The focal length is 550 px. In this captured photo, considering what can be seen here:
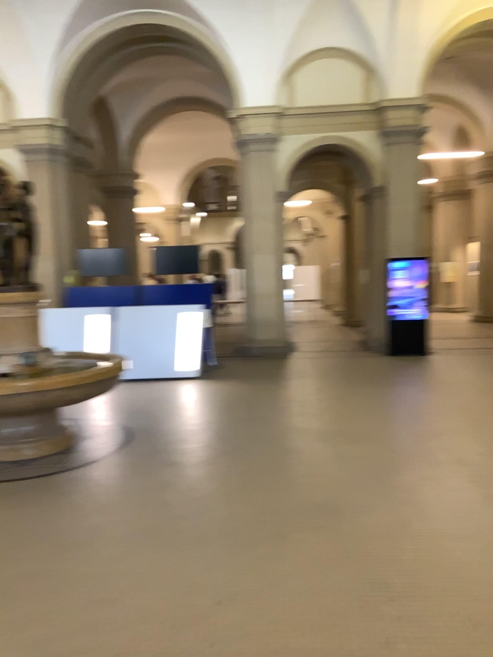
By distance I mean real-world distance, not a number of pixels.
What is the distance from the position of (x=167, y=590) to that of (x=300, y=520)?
1.04 metres

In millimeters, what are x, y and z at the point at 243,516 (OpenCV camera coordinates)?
(-10, 1272, 3592)

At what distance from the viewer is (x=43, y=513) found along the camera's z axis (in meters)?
3.74

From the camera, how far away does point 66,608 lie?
2662mm

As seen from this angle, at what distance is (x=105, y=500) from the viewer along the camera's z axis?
12.8 feet

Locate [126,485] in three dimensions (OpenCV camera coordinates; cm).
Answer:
(-91, 125, 418)

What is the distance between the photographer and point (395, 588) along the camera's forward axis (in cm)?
274

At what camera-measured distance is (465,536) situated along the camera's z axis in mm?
3260

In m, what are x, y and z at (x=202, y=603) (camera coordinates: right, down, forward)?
(-0.21, 1.37, 2.67)

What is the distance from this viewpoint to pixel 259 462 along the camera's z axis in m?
4.61

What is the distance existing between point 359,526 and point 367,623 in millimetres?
955

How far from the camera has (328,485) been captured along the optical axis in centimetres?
408

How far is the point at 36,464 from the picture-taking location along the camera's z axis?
460 centimetres

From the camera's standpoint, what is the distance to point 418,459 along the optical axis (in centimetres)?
455
